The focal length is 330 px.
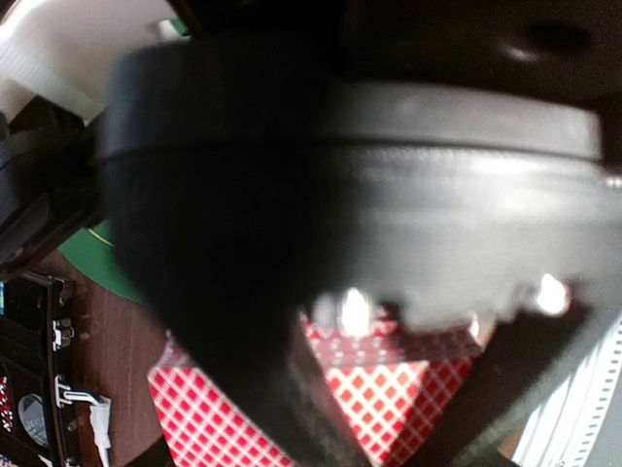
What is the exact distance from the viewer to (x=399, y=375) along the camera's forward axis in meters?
0.06

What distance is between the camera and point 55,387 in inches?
7.98

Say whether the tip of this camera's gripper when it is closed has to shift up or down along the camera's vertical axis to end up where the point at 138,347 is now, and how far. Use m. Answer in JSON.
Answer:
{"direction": "down", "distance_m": 0.034}

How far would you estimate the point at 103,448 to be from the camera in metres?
0.22

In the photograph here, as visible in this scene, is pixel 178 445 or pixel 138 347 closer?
pixel 178 445

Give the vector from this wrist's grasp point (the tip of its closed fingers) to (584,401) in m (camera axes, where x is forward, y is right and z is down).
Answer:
(0.148, 0.281, 0.115)

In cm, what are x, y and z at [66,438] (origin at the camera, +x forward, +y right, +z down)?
(20.9, -24.2, 18.6)

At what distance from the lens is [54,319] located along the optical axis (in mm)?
207

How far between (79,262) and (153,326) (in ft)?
0.30

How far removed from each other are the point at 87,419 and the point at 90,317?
11.0cm

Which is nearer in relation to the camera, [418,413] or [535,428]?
[418,413]

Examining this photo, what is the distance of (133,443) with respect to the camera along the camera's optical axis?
0.766 feet

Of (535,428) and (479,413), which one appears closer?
(479,413)

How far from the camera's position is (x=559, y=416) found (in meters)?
0.24

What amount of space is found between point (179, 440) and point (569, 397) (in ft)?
1.18

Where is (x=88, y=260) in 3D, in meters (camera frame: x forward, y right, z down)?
(0.235, -0.199, 0.014)

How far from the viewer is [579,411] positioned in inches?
9.46

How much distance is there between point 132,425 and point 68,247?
0.563 ft

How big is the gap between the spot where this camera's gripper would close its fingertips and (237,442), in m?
0.04

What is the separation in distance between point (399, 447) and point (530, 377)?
0.03 meters

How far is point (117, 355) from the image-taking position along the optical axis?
236mm

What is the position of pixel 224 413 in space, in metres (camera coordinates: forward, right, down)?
(0.056, -0.018, 0.033)

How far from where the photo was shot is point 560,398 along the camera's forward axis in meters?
0.24

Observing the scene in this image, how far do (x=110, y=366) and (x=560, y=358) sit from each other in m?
0.31

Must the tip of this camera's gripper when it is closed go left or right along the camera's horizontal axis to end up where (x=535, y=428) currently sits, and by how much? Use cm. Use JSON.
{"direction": "right", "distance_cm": 21.4}
